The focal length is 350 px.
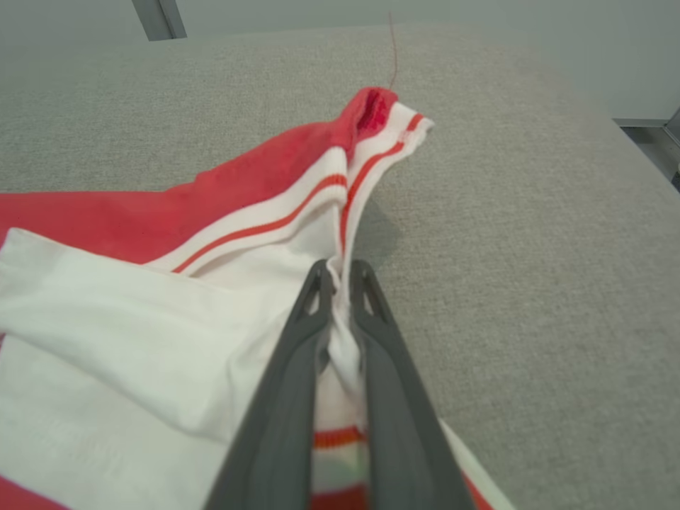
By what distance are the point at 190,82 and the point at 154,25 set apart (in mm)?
425

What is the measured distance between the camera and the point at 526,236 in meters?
0.164

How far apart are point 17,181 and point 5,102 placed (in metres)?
0.102

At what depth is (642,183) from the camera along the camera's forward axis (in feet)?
0.621

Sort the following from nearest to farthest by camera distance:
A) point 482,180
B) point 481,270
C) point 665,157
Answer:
point 481,270
point 482,180
point 665,157

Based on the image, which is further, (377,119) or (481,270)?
(481,270)

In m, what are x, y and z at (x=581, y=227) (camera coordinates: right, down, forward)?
(0.121, -0.014, 0.169)

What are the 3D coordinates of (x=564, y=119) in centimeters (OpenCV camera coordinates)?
(15.0, -9.1, 22.4)

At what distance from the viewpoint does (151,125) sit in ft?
0.687

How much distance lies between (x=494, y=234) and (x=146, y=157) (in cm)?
18.9

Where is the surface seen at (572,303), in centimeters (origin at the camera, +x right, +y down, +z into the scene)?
(10.0, 2.1, 14.5)

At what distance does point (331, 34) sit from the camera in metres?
0.298

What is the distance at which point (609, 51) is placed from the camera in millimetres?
570

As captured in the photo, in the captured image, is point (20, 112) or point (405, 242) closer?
point (405, 242)

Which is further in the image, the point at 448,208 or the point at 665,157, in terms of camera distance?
the point at 665,157

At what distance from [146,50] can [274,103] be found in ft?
0.467

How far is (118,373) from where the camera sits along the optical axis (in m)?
0.104

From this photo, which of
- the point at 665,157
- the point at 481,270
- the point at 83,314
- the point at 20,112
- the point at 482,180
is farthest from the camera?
the point at 665,157

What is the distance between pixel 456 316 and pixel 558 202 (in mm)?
92

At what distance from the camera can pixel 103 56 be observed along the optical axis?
0.271 m

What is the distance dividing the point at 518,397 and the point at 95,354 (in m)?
0.143

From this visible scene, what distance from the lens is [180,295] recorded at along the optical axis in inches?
4.56

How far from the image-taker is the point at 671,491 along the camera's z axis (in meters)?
0.108
